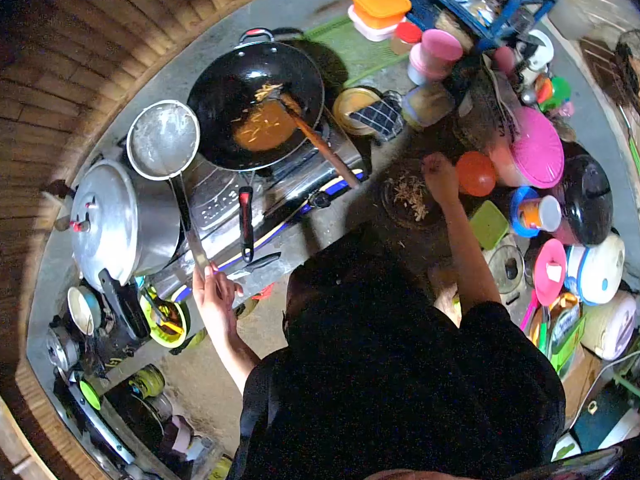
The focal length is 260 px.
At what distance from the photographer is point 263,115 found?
55.1 cm

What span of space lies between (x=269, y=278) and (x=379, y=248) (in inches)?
12.91

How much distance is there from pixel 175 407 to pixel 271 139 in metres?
2.078

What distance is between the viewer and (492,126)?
1.741 feet

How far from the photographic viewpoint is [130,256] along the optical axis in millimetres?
412

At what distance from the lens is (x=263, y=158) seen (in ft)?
1.868

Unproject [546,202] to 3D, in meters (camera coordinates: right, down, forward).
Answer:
(0.550, -0.096, 0.432)

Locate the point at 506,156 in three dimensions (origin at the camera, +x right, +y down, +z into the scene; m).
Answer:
(0.519, -0.239, 0.548)

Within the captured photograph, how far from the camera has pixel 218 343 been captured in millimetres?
337

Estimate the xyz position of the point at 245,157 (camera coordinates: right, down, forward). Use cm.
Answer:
(-17.7, -19.8, 56.9)

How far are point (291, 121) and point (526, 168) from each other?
58.4 centimetres

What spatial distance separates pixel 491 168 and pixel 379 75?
424 mm

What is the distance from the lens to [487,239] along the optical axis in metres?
0.604

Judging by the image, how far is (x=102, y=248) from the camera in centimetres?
39.3

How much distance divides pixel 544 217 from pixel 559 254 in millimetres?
228

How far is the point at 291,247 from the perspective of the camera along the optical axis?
0.715 meters

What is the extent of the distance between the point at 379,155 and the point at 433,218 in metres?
0.228

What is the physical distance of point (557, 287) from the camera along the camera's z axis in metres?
0.538
